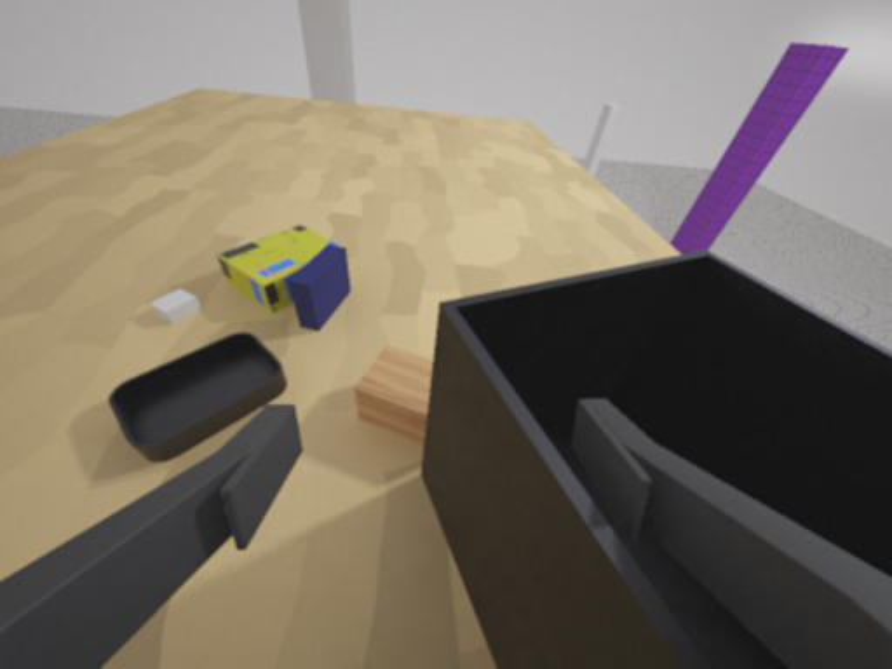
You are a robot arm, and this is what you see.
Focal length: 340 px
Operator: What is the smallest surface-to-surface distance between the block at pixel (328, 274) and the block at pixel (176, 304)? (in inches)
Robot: 3.9 inches.
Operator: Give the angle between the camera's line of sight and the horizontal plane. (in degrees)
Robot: 43°.
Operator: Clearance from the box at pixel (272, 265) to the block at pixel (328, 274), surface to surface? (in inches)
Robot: 0.3 inches.
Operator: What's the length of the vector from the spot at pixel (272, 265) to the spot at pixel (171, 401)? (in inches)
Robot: 5.9 inches.
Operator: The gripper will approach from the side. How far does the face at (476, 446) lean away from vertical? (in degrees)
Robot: 0°.
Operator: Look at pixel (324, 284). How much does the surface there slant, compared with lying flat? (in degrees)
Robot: 89°.
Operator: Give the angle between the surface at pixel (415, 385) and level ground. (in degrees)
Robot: 0°.
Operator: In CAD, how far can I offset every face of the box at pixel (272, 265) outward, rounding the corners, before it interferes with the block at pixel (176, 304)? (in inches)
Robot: 1.5 inches.
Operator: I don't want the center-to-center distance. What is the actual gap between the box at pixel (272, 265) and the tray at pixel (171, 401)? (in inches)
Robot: 1.8 inches.
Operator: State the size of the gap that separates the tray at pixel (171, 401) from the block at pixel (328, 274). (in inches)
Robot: 1.6 inches.
